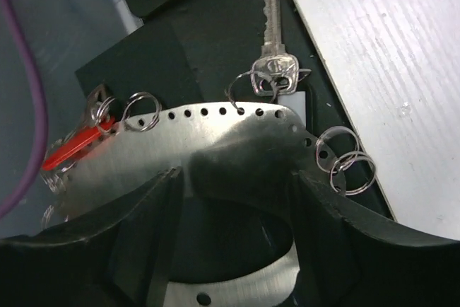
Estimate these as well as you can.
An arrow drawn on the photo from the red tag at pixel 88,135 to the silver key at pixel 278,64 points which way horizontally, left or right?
right
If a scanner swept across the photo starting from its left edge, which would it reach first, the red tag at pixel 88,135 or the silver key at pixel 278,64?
the red tag
